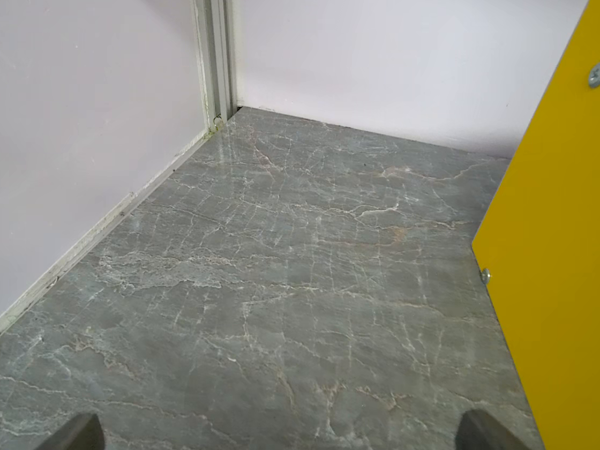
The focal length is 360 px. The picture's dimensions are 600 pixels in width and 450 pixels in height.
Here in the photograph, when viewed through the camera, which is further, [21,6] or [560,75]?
[21,6]

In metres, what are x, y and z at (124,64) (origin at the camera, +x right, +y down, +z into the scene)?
(-0.166, -0.141, 0.330)

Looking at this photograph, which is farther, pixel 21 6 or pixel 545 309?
pixel 21 6

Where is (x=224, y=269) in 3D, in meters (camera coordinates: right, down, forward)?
(-0.057, 0.031, 0.266)

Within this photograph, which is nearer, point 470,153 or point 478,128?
point 470,153

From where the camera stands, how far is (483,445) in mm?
87

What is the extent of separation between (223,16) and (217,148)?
15.6 cm

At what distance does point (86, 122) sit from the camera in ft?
0.99

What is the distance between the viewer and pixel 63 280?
250mm

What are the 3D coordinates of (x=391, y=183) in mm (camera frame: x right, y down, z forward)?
(87, -37, 355)

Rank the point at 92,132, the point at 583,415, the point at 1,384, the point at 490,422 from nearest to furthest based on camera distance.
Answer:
the point at 490,422, the point at 583,415, the point at 1,384, the point at 92,132

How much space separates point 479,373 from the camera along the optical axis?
22.0cm

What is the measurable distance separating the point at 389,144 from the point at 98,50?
0.30 m

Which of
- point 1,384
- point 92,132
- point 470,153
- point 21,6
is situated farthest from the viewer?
point 470,153

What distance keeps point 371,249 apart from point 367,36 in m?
0.24

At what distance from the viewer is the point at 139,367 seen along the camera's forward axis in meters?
0.21

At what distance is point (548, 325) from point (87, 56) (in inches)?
14.48

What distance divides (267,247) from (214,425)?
0.13 meters

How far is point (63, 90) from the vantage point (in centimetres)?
27.4

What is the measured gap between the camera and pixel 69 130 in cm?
28.7

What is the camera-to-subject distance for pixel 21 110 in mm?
247

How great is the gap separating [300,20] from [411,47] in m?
0.13

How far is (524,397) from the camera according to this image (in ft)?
0.69
